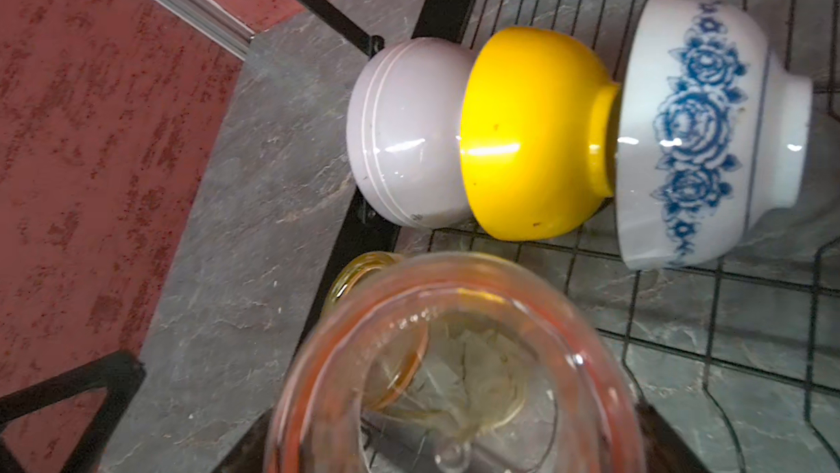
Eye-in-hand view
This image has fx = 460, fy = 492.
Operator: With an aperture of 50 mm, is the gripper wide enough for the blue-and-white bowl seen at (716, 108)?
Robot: no
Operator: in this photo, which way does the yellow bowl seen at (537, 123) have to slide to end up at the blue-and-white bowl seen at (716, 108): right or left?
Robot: right
